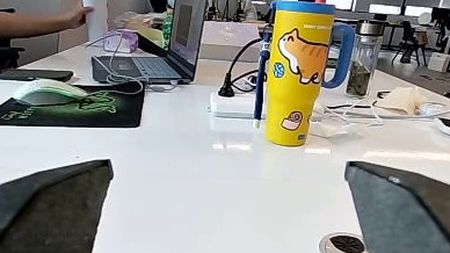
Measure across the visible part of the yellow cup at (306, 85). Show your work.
Physical size ≈ 20.4 cm
Edge pixels: (299, 145), (317, 3)
Size in the image = √((317 - 299)² + (145 - 3)²) = 143 px
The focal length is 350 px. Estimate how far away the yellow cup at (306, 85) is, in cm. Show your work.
Distance = focal length × physical size / size in the image = 350 × 20.4 / 143 = 49.9 cm
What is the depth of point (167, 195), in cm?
37.7
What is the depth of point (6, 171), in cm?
40.1
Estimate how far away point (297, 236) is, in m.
0.326
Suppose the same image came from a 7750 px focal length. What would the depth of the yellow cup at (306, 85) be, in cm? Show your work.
Distance = focal length × physical size / size in the image = 7750 × 20.4 / 143 = 1105.6 cm
